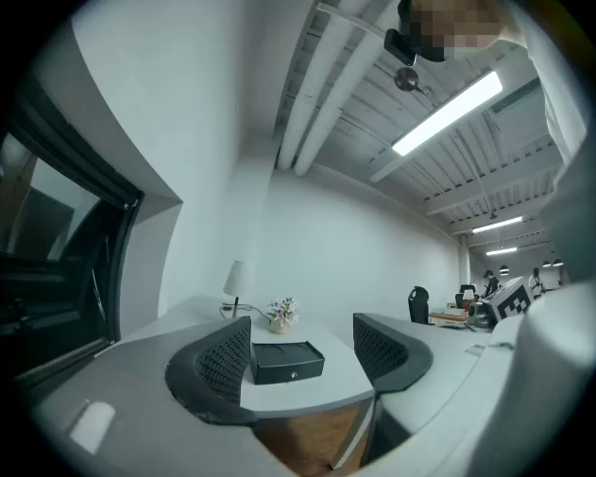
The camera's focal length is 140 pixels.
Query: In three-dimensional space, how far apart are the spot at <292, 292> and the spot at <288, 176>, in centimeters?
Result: 130.9 centimeters
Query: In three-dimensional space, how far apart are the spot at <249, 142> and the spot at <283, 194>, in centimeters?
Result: 69.8 centimeters
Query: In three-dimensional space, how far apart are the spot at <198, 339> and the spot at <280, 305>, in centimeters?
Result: 76.4 centimeters
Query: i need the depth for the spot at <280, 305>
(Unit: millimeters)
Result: 751 millimeters
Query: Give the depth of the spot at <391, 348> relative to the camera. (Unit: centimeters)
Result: 5.9 centimeters
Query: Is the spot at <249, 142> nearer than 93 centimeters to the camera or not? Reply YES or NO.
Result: NO
